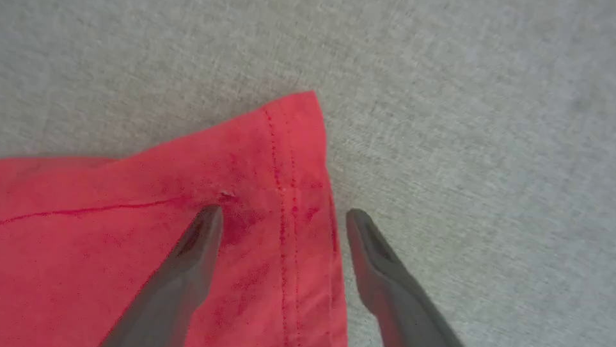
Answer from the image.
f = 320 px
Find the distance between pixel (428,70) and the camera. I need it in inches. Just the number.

4.7

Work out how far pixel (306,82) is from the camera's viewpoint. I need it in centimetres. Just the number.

11.0

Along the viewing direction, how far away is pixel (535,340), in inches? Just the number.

5.8

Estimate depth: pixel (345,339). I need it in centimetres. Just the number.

11.7

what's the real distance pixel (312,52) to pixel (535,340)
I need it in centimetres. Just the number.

15.9

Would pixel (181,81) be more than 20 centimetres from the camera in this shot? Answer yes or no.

no

